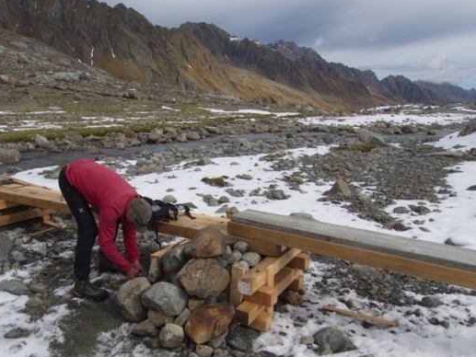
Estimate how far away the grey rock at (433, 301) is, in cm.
537.3
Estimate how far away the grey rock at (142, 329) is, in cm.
481.2
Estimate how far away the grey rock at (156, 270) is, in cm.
549.6
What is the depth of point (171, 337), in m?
4.602
